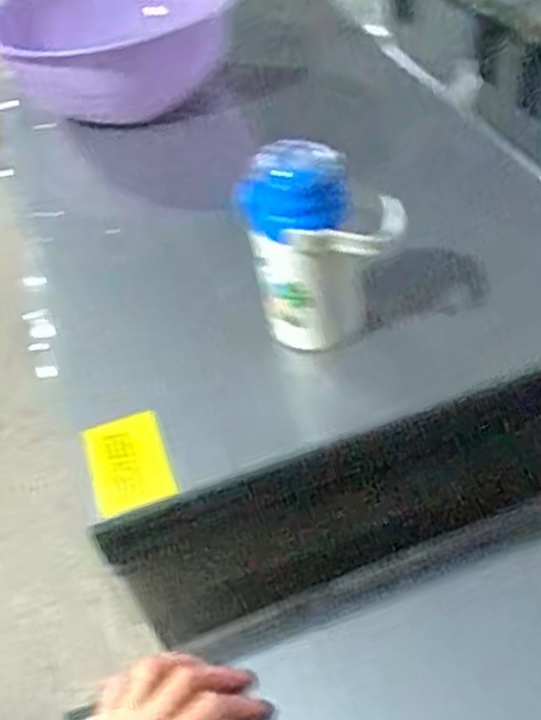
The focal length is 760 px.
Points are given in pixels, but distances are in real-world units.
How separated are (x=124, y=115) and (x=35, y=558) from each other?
102.3 cm

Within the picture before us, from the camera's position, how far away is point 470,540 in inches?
21.28

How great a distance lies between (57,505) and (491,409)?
1286 millimetres

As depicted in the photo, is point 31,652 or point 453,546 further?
point 31,652

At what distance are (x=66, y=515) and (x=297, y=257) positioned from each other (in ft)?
4.094

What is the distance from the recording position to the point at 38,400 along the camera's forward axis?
6.033 ft

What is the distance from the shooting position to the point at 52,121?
1.130 meters

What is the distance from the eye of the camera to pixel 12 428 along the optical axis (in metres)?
1.836

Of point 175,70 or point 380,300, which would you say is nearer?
point 380,300

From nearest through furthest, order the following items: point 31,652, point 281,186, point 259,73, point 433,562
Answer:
point 433,562 < point 281,186 < point 259,73 < point 31,652

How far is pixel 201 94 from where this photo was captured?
3.567 ft

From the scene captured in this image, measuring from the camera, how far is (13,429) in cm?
182.6

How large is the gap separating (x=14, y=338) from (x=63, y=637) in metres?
0.783

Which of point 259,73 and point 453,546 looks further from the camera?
point 259,73

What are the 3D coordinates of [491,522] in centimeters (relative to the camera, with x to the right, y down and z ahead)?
(16.5, 12.2, 54.8)

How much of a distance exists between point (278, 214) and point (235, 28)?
21.53 inches

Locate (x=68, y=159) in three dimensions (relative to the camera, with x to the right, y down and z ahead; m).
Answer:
(-0.308, -0.305, 1.219)

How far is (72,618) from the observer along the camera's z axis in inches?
59.75

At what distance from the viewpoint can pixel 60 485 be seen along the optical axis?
67.52 inches

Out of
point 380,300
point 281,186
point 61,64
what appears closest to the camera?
point 281,186

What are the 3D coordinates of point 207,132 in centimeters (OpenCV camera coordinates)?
(-9.1, -33.2, 115.8)

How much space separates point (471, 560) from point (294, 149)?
35.0cm

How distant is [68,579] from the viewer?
1706mm
